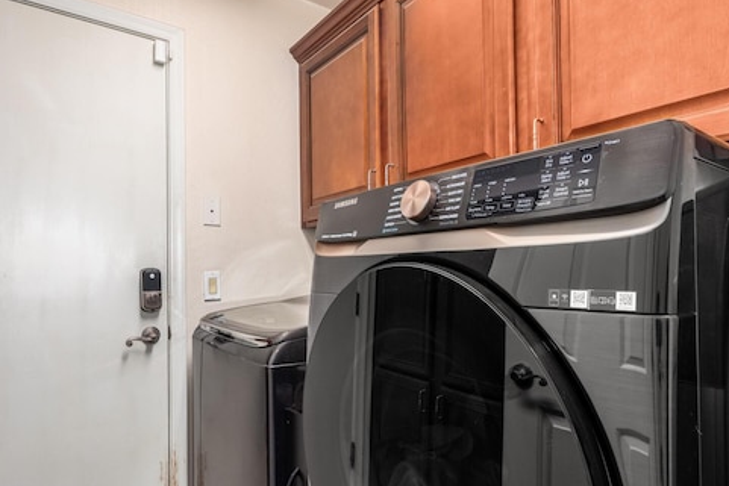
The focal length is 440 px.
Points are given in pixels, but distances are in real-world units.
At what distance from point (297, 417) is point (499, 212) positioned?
29.3 inches

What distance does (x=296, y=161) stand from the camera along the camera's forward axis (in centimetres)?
206

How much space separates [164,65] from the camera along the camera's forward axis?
1718 mm

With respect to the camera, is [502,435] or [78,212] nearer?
[502,435]

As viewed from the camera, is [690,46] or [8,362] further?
[8,362]

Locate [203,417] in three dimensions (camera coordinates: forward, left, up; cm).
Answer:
(145, 55, -60)

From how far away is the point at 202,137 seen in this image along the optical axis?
1.79 m

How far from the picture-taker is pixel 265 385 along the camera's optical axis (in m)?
1.09

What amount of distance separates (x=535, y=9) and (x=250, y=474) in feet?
4.55

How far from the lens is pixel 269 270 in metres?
1.94

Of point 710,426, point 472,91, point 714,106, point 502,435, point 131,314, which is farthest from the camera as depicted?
point 131,314

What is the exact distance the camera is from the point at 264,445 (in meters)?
1.07

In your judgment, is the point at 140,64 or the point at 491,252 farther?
the point at 140,64

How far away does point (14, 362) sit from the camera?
1354 mm

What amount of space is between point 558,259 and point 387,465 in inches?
18.8

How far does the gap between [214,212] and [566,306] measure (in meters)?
1.55

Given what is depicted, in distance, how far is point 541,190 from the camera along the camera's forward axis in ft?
1.88

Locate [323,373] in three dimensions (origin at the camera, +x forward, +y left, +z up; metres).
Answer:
(0.88, 0.08, -0.26)

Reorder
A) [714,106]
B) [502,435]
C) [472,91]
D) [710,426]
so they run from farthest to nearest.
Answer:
1. [472,91]
2. [714,106]
3. [502,435]
4. [710,426]

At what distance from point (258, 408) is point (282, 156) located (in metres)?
1.23

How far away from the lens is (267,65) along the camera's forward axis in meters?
2.00

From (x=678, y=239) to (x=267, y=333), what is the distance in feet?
3.08

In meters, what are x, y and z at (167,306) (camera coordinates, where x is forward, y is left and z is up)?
(1.65, 0.76, -0.25)
